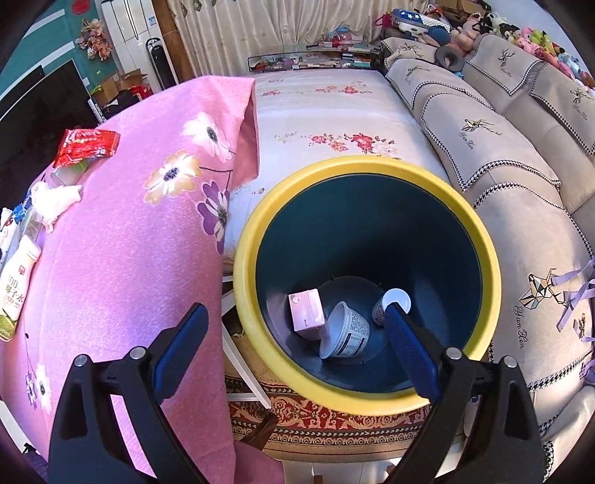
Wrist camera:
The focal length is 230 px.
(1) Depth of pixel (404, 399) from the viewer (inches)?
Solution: 4.5
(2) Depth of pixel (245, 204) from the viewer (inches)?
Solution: 33.4
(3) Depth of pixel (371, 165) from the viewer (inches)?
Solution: 8.7
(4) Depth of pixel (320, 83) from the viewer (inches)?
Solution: 57.5
